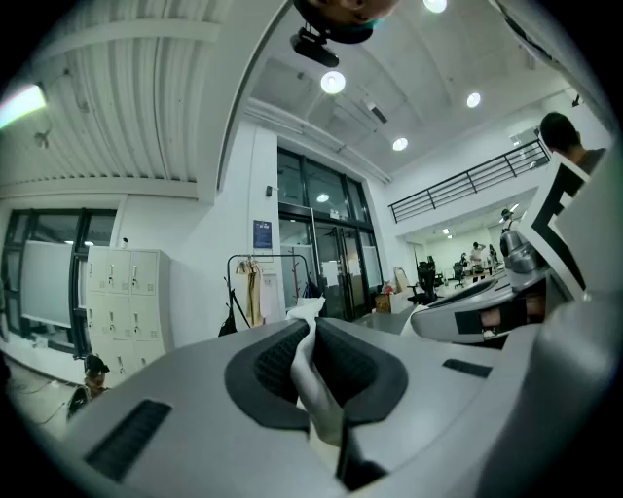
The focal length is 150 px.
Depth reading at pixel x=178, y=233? 1.6 metres
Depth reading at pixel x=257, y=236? 2.3 metres
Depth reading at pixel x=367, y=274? 4.3 metres
